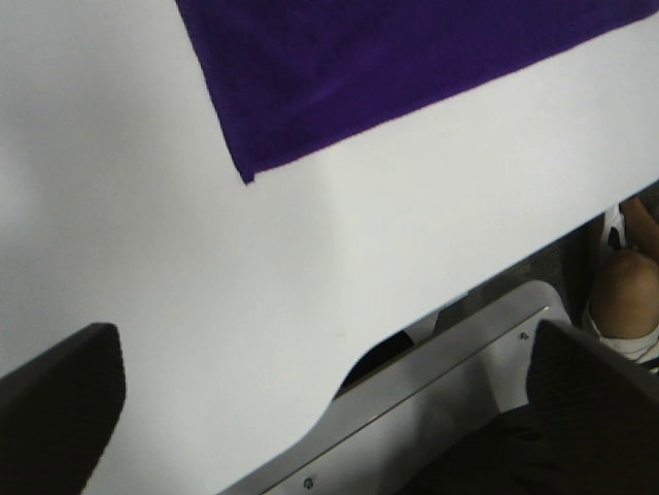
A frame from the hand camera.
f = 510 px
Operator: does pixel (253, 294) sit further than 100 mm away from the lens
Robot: Yep
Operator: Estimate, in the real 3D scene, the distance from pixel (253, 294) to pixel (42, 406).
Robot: 155 mm
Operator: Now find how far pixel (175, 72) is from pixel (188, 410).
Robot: 150 mm
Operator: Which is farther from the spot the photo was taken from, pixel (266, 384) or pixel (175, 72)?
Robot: Pixel (266, 384)
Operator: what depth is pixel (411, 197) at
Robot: 281 mm
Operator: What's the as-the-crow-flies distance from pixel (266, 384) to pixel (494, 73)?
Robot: 215 mm
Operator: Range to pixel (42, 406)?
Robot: 88 mm
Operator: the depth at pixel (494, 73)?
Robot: 298 mm
